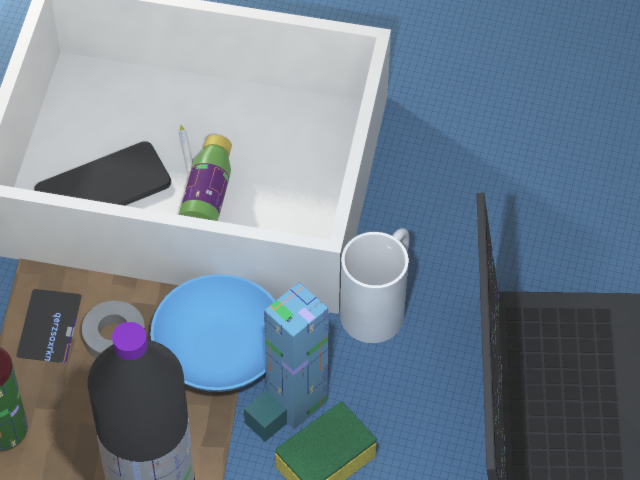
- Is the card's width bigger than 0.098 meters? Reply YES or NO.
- NO.
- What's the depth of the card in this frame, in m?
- The z-distance from the camera to the card is 2.09 meters.
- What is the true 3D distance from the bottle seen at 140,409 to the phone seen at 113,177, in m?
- The phone seen at 113,177 lies at a distance from the bottle seen at 140,409 of about 0.49 meters.
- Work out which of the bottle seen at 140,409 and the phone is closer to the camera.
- In this photo, of the bottle seen at 140,409 and the phone, the one closer to the camera is the bottle.
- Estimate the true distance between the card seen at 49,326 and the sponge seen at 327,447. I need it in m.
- As the crow flies, the card seen at 49,326 to the sponge seen at 327,447 is 0.34 meters.
